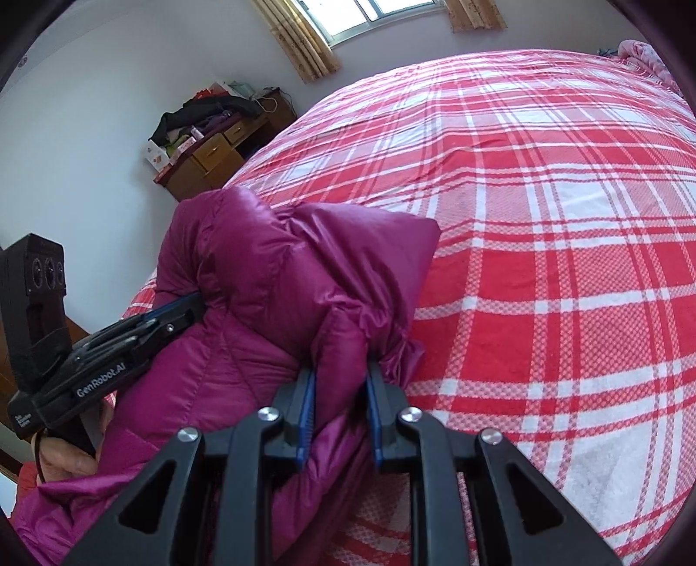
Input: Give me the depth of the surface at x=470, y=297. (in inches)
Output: 4.8 inches
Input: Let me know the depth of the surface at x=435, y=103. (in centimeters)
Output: 30.7 centimeters
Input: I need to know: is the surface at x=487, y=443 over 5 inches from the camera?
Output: no
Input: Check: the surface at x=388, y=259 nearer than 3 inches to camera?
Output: no
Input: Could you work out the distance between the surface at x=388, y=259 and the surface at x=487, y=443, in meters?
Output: 0.083 meters
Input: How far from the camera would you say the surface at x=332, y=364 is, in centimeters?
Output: 9.9 centimeters
